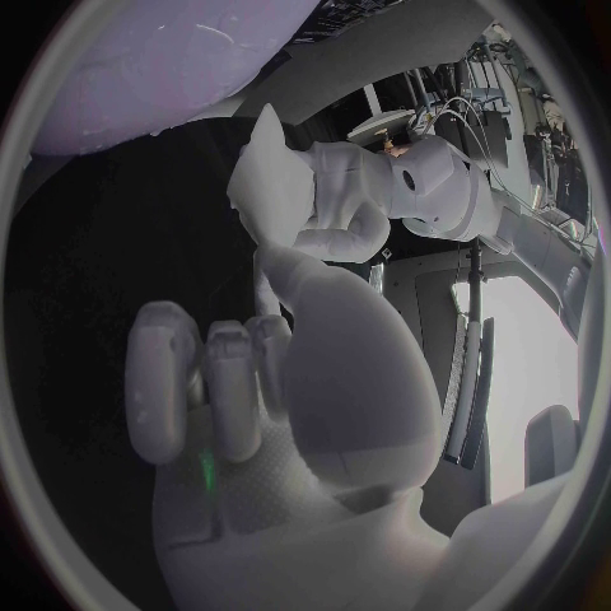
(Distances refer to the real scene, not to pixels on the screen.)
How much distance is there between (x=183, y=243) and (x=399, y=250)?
2993mm

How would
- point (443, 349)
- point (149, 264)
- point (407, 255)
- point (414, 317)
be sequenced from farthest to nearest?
point (407, 255) → point (414, 317) → point (443, 349) → point (149, 264)

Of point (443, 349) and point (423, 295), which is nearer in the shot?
point (443, 349)

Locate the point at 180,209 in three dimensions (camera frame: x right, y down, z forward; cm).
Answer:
(-41.0, -25.9, 46.2)

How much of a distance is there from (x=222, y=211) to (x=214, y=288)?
25.0 cm

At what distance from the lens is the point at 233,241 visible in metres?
0.648

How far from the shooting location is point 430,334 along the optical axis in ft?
4.712

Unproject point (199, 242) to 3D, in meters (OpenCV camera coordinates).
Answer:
(-0.359, -0.176, 0.527)

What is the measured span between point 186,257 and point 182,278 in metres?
0.057

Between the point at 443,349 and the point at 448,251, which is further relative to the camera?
the point at 448,251

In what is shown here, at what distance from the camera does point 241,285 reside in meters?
0.676

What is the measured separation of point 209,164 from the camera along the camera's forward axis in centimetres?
54.3

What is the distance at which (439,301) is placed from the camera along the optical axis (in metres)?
1.630

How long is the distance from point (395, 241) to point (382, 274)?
0.518 m

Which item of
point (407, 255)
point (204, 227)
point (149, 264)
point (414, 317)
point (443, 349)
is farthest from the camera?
point (407, 255)

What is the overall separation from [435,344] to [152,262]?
6.651 ft

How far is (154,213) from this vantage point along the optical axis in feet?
1.283

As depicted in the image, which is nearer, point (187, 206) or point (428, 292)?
point (187, 206)

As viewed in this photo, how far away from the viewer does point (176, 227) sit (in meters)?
0.455

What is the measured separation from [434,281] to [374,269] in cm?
108.1

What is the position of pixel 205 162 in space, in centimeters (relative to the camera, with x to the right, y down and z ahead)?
(-37.7, -45.2, 52.7)

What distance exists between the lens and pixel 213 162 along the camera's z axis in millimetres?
556

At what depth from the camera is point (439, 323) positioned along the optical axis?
4.748 ft
